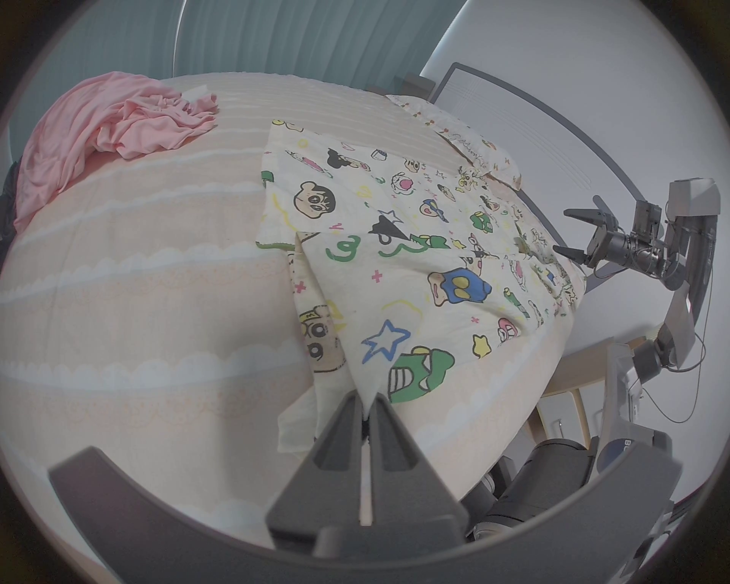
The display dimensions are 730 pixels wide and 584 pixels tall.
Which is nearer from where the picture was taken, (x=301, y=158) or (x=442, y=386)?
(x=442, y=386)

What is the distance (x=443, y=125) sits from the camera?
63.0 centimetres

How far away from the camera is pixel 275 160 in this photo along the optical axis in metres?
0.175

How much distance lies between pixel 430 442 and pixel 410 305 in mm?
90

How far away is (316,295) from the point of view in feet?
0.387

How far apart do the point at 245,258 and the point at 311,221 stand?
0.197 ft

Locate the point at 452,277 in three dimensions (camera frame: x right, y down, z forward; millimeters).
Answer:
(64, -11, 134)

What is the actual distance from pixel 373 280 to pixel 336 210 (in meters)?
0.091

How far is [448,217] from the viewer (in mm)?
256

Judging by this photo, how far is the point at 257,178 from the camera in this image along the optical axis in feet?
0.535

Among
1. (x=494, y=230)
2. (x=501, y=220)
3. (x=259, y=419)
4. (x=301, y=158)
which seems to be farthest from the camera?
(x=501, y=220)

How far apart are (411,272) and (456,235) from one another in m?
0.152

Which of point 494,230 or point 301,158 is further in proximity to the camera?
point 494,230

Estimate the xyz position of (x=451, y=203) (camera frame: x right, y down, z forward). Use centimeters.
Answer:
(14.2, -14.4, 28.7)

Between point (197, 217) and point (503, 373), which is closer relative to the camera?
point (197, 217)

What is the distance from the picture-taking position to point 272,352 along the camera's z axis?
100 millimetres

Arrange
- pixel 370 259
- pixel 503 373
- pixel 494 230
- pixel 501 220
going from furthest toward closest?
pixel 501 220 > pixel 494 230 > pixel 503 373 > pixel 370 259

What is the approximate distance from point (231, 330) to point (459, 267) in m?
0.153

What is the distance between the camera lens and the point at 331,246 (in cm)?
11.0

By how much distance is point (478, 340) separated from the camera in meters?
0.133

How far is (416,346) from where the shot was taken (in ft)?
0.370

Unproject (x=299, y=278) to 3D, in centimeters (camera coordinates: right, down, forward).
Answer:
(-4.1, -0.9, 12.3)

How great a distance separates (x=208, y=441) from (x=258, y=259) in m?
0.113
